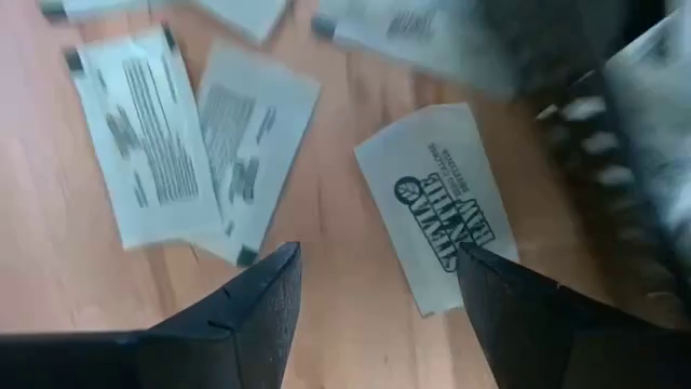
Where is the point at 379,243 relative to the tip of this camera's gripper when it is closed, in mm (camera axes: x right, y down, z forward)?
(-1, -3, 5)

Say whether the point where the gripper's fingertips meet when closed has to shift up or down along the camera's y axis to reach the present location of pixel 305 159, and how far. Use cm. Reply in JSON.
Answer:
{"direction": "up", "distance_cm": 3.0}

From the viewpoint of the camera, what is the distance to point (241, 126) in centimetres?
11.0

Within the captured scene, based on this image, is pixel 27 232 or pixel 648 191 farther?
pixel 27 232

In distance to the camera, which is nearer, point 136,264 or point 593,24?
point 593,24

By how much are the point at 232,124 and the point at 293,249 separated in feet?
0.14

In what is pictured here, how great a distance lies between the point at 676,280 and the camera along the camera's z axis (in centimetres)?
9.9

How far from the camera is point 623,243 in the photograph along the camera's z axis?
4.11 inches

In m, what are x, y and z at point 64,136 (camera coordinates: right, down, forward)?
(-0.094, -0.019, 0.114)

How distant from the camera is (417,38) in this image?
10.4 centimetres

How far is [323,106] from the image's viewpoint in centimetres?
10.8

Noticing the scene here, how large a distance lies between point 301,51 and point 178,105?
4.3 centimetres

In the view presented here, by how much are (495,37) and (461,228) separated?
0.191 feet

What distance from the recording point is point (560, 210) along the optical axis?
0.11 metres

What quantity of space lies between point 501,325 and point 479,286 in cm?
1.2

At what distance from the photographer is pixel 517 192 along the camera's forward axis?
4.29 inches

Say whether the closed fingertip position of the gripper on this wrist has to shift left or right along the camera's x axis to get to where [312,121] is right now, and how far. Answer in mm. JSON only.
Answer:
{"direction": "left", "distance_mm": 22}

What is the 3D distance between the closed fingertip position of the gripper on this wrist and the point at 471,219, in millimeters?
30

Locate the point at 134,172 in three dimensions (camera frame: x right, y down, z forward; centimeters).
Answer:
(-7.1, -0.8, 11.5)

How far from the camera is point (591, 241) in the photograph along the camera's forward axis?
0.361 ft

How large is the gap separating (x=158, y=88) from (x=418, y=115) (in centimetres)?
8.2

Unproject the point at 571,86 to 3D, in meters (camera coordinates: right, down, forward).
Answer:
(0.064, -0.032, 0.102)

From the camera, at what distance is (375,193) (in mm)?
111

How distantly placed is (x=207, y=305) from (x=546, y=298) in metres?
0.07
